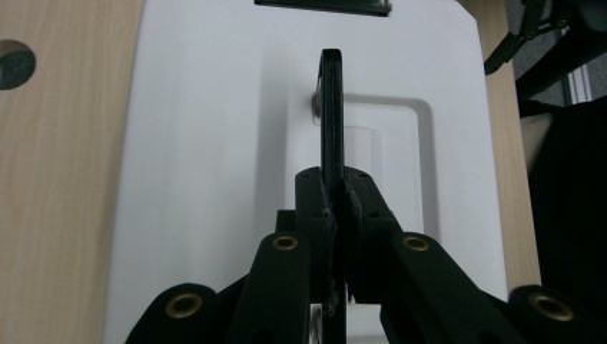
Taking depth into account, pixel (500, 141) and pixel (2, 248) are 482 millimeters apart.
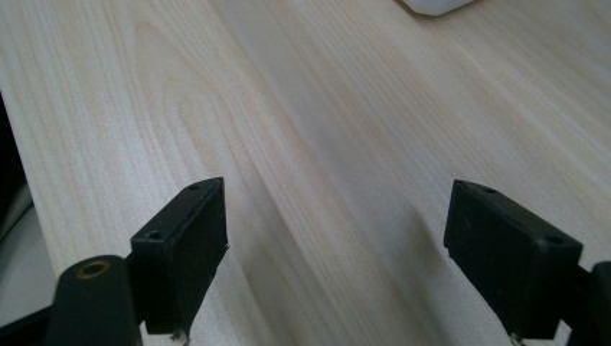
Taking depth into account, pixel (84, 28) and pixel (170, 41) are 45 millimeters apart.
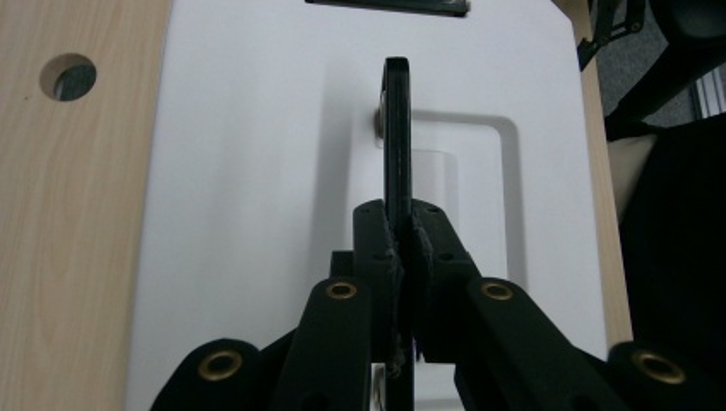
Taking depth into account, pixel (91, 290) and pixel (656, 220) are 560 millimeters apart.
